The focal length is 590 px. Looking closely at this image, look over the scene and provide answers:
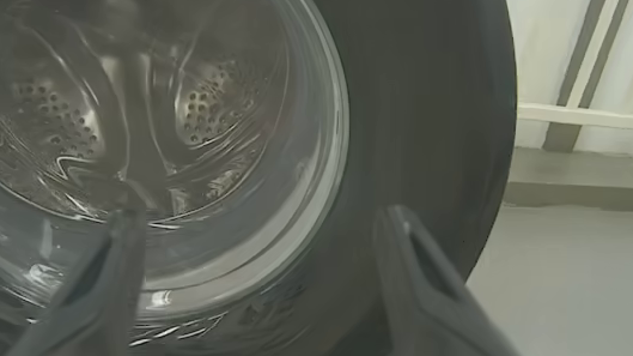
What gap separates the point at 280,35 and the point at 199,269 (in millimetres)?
203

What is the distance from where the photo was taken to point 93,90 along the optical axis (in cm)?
43.2

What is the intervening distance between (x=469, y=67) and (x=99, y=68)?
26.3 centimetres

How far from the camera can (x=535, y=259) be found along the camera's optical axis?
1.312 meters

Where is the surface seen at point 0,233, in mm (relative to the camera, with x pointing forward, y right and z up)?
(438, -244, -43)

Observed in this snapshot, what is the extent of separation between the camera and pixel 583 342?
41.82 inches

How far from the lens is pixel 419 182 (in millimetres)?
397

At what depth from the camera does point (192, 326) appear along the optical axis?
0.464 metres

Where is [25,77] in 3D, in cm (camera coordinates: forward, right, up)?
(41.2, -21.5, 7.4)

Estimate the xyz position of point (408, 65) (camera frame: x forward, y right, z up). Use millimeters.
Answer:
(373, 57, 71)

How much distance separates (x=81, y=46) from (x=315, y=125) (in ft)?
0.598

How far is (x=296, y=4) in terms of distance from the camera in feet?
1.299

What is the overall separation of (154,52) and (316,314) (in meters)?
0.233

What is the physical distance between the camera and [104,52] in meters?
0.417

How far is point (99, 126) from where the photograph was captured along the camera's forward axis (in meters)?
0.447

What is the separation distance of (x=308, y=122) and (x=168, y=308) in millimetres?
186

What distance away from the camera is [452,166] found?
375mm
